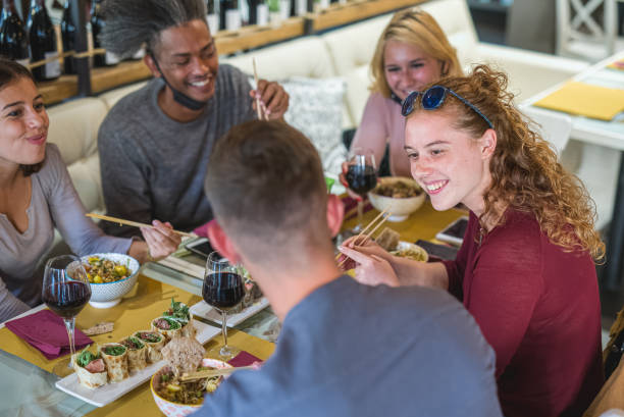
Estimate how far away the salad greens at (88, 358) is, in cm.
131.9
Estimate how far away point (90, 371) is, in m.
1.305
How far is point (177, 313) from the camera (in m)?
1.488
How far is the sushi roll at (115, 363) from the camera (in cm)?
131.8
